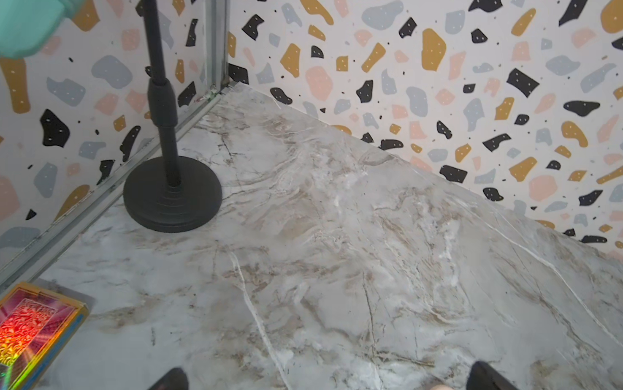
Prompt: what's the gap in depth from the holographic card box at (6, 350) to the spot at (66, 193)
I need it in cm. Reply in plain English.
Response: Approximately 14.6 centimetres.

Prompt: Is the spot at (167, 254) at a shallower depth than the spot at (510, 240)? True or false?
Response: True

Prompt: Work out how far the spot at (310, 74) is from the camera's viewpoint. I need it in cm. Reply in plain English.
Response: It's roughly 57.6 centimetres from the lens.

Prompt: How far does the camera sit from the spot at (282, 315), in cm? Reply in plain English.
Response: I'd say 32.6 centimetres.

